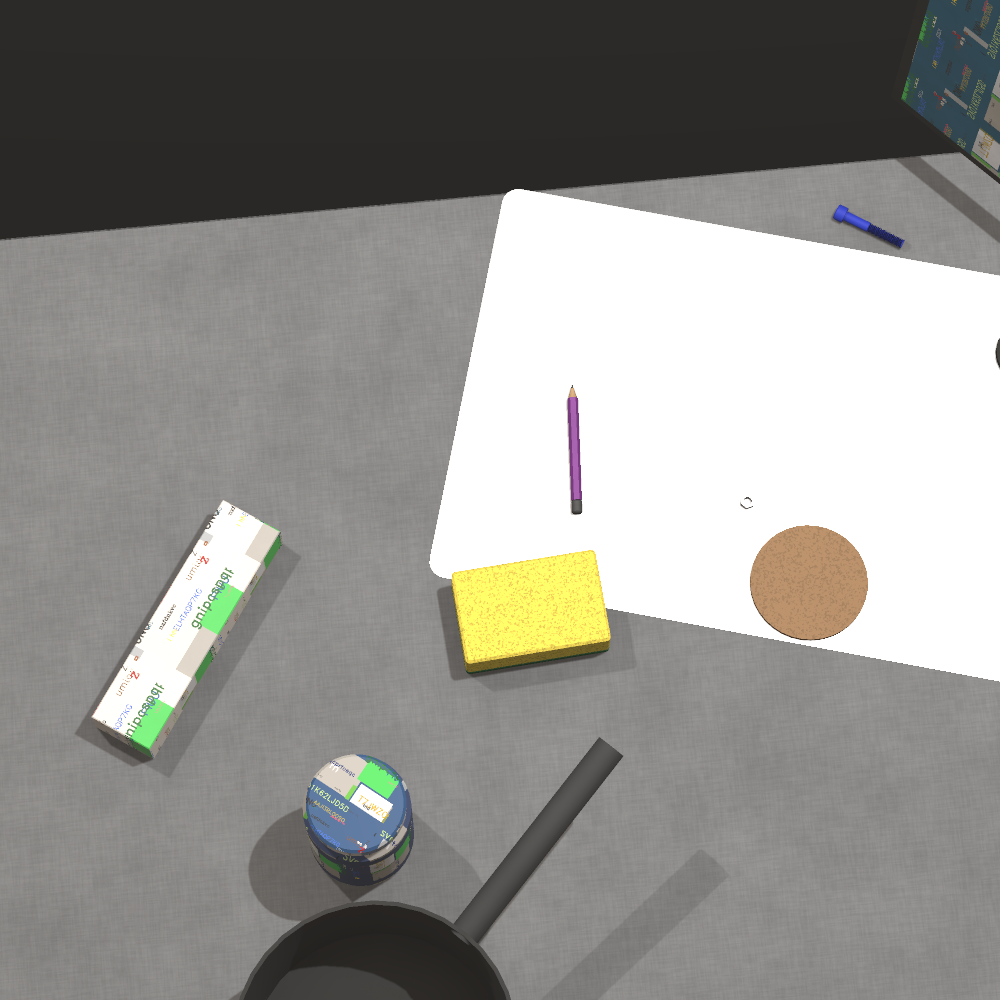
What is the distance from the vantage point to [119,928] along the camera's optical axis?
274.7 centimetres

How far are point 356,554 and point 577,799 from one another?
301mm

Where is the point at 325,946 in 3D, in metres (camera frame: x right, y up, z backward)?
(-0.128, -0.327, -2.740)

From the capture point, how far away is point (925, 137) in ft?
12.031

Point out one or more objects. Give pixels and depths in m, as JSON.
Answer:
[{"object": "pencil", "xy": [574, 452], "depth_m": 2.837}, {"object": "bolt", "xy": [866, 226], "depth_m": 2.884}]

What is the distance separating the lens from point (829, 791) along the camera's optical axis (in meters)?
2.776

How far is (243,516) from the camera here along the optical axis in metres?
2.794

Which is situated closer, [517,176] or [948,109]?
[948,109]

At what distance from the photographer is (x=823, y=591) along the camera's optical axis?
110.71 inches

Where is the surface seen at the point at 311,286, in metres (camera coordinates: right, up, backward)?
(-0.145, 0.164, -2.880)

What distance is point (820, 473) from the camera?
284.1 cm

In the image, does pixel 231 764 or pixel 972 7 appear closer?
pixel 972 7

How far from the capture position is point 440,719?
2.790 m

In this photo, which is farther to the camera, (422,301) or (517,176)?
(517,176)

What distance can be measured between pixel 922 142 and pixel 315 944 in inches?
51.09

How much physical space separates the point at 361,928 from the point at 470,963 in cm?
8.4

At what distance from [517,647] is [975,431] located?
1.293 ft

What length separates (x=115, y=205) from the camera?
363.0 centimetres
